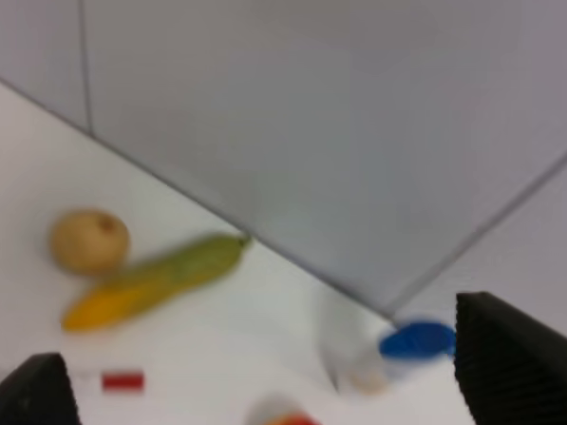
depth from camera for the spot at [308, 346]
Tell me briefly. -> The spot at [308, 346] sits 24.2 in from the camera.
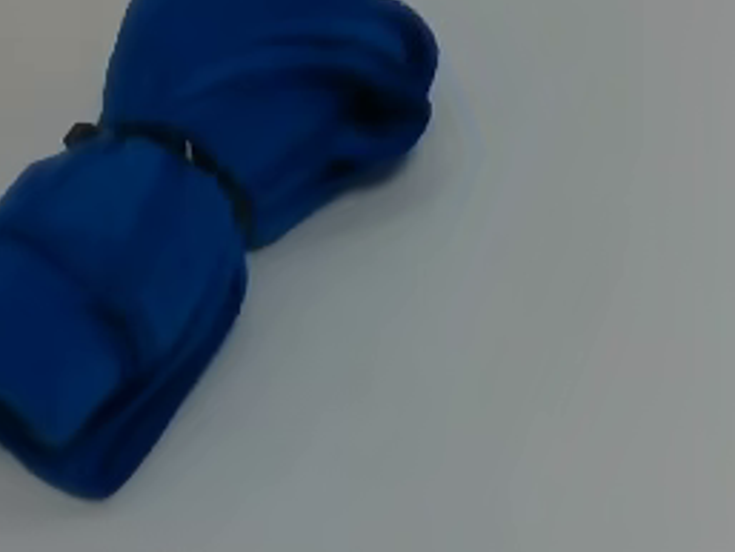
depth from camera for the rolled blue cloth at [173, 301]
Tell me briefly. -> The rolled blue cloth at [173, 301] sits 15.1 in from the camera.
